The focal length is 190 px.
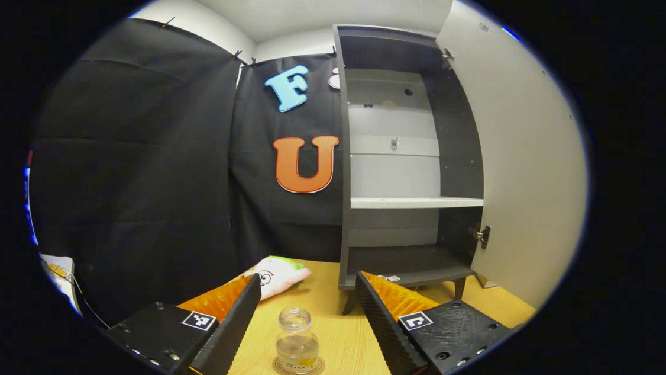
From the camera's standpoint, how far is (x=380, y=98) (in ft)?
2.117

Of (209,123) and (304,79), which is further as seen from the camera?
(304,79)

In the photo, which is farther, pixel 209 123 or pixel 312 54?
pixel 312 54

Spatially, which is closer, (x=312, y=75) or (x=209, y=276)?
(x=209, y=276)

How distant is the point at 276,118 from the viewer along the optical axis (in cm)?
90.4

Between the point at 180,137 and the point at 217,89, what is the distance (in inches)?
15.08

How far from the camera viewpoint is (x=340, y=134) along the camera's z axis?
33.74 inches

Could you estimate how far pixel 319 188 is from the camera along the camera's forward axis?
847 mm

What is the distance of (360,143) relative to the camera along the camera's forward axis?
0.657 meters

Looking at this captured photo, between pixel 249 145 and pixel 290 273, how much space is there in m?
0.726

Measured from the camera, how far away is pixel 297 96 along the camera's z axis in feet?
2.975

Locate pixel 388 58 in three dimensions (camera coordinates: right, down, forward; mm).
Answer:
(224, -541, 532)

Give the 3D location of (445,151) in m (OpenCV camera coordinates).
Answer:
(0.400, -0.142, 0.578)

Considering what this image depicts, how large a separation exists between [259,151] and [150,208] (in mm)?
617

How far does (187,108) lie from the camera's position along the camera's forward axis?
2.068 feet

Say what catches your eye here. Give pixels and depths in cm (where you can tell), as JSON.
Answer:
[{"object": "bottle", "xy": [296, 343]}, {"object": "soft toy", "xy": [277, 273], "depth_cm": 47.2}, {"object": "cabinet door", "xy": [522, 173]}]

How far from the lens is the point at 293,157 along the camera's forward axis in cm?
86.5

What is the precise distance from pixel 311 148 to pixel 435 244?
0.697m
